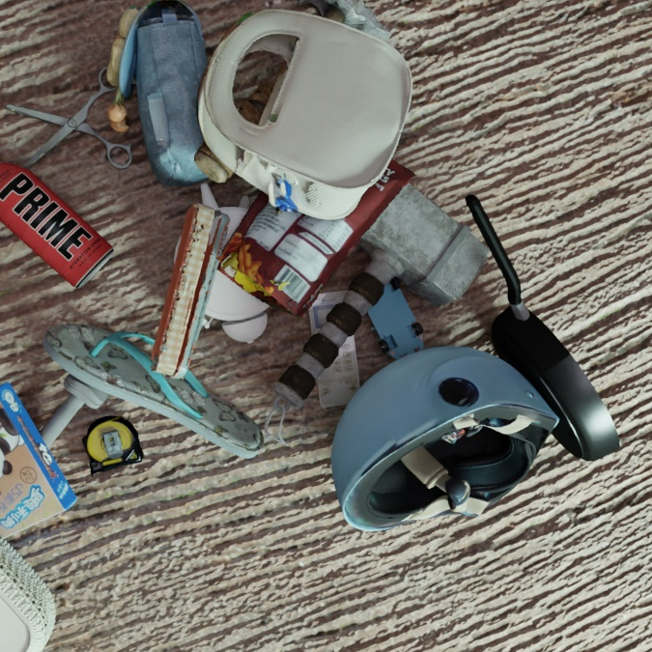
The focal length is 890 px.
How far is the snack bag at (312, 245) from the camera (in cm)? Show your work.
Edge pixels: (394, 161), (278, 307)
Real size ≈ 19.7 cm
Size in the image = √((394 - 278)² + (307 - 161)²) = 186 px
Distance from the camera = focal length · real size / size in the image = 890 · 19.7 / 186 = 94.3 cm
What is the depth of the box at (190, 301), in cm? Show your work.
Edge pixels: (211, 207), (166, 378)
Real size ≈ 18.3 cm
Size in the image = √((211 - 166)² + (378 - 207)²) = 177 px
Distance from the camera = focal length · real size / size in the image = 890 · 18.3 / 177 = 92.0 cm
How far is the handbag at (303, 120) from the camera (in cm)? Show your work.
Edge pixels: (201, 83), (399, 143)
Real size ≈ 20.9 cm
Size in the image = √((399 - 201)² + (143 - 83)²) = 207 px
Distance from the camera = focal length · real size / size in the image = 890 · 20.9 / 207 = 89.9 cm
